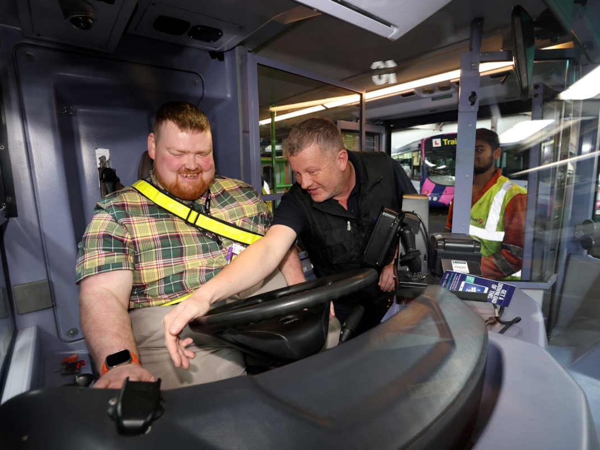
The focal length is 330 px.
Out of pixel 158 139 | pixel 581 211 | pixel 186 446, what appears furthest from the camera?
pixel 581 211

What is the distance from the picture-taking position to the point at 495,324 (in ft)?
3.75

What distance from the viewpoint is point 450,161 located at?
8.89 metres

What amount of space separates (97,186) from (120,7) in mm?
1112

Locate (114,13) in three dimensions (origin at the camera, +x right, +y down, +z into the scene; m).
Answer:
(-0.94, -1.07, 1.67)

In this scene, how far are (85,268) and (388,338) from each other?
127 cm

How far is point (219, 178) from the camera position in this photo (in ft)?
6.63

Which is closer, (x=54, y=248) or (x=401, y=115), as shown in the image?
(x=54, y=248)

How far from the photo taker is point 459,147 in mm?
2676

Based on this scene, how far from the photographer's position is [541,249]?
3.29m

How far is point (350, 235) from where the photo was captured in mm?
2011

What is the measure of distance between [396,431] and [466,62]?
9.29 feet

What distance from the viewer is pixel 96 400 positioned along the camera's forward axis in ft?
1.61

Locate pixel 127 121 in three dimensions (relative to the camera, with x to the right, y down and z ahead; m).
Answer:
(-1.20, -0.72, 2.31)

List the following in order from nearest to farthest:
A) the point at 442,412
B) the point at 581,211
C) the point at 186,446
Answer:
the point at 186,446, the point at 442,412, the point at 581,211

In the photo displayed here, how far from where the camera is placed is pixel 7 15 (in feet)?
5.70

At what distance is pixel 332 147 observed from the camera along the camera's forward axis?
1.82m

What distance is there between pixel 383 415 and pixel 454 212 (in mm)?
2508

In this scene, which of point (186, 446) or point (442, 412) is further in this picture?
point (442, 412)

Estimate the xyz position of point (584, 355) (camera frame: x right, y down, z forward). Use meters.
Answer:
(1.90, 0.87, 2.24)

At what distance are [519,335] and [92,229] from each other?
170 centimetres

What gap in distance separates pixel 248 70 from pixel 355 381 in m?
2.50

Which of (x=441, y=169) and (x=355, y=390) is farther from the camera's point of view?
(x=441, y=169)
